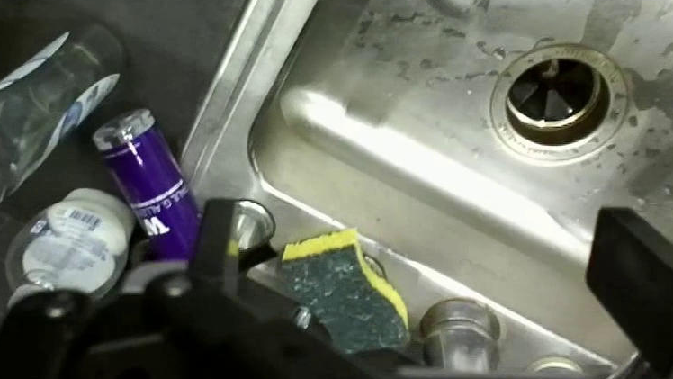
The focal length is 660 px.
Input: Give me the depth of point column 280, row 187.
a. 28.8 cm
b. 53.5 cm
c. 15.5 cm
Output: b. 53.5 cm
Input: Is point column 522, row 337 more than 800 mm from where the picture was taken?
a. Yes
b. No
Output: b. No
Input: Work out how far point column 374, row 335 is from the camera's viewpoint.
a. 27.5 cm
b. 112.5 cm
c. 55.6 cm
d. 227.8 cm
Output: c. 55.6 cm
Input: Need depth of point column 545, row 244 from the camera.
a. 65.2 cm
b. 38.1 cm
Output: a. 65.2 cm
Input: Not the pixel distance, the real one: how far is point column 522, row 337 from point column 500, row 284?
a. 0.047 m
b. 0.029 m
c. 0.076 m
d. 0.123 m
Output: a. 0.047 m
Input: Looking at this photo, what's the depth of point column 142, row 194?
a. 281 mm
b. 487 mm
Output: b. 487 mm
